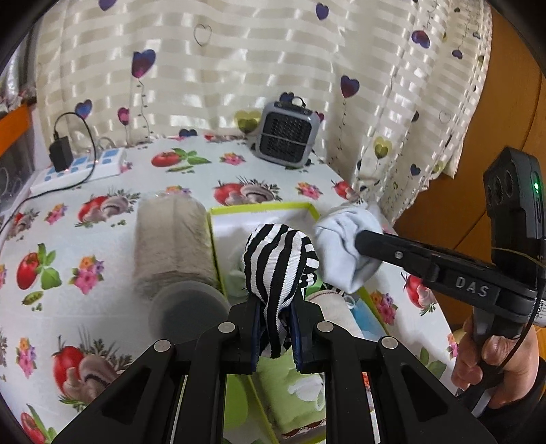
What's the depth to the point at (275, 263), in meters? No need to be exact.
0.10m.

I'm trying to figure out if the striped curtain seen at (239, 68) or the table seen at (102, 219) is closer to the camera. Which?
The table.

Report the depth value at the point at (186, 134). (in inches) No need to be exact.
18in.

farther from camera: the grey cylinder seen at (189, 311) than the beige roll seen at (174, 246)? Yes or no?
No.

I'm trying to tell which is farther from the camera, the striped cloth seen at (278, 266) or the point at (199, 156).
The point at (199, 156).

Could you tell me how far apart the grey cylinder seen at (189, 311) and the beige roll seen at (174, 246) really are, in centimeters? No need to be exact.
6cm.

